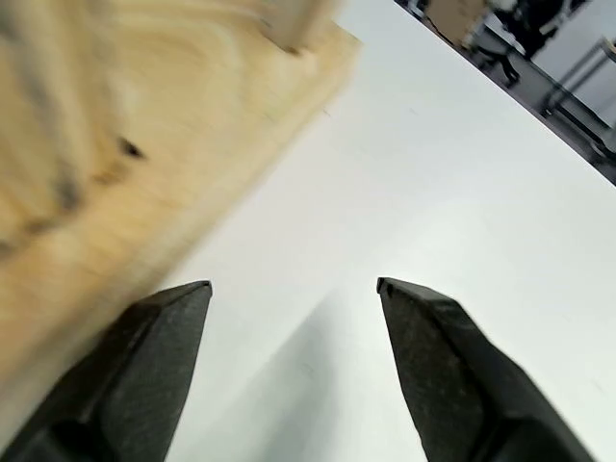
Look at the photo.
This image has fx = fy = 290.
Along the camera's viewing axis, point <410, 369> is 79 mm out.
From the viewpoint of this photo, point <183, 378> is 78 mm away.
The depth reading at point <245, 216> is 127 mm.
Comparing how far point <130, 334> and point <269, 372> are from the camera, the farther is point <269, 372>.
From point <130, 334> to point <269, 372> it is 52 mm.
